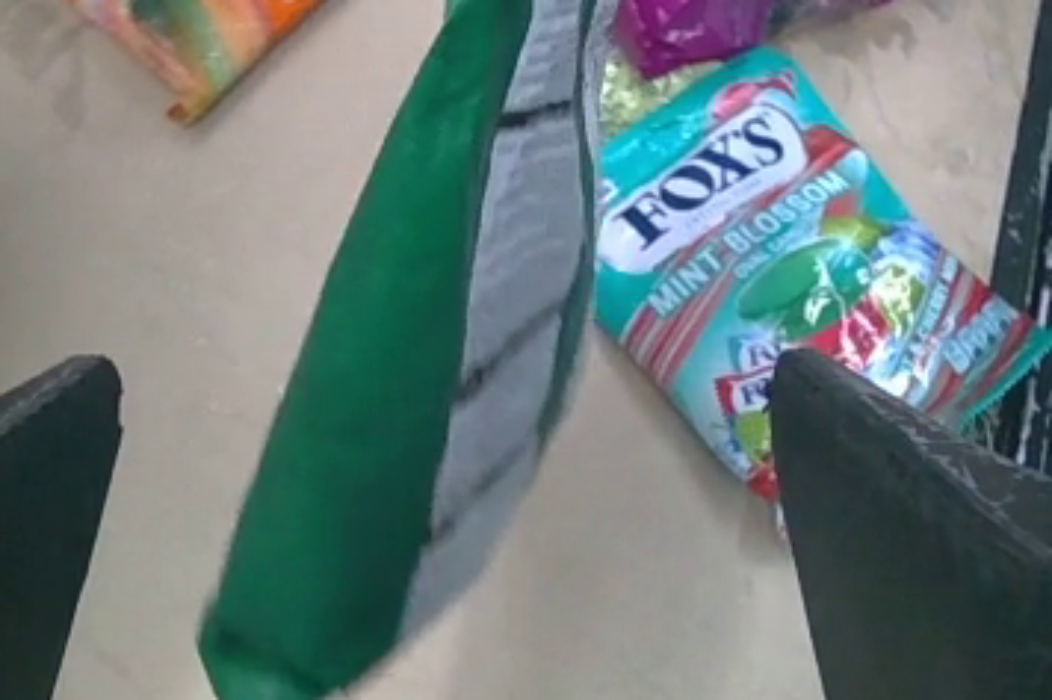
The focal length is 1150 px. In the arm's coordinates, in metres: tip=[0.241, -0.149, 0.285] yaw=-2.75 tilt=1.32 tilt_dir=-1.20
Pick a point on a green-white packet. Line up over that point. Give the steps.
Green-white packet: at (421, 406)
Spot straight below the gripper: (435, 497)
Error right in the picture ≈ -0.003 m
Error up in the picture ≈ 0.011 m
Picture right, in the arm's axes = (cos(yaw), sin(yaw)) = (cos(-2.75), sin(-2.75)) = (-0.924, -0.382)
Picture up, in the arm's axes = (-sin(yaw), cos(yaw)) = (0.382, -0.924)
Move = error right × picture right + error up × picture up = -0.003 × (-0.924, -0.382) + 0.011 × (0.382, -0.924) = (0.007, -0.009) m
Target = tip + move = (0.241, -0.149) + (0.007, -0.009) = (0.248, -0.158) m
Distance to move = √(0.007² + (-0.009)²) = 0.011 m
Lined up to begin with (within 0.02 m)? 0.011 < 0.02, so yes
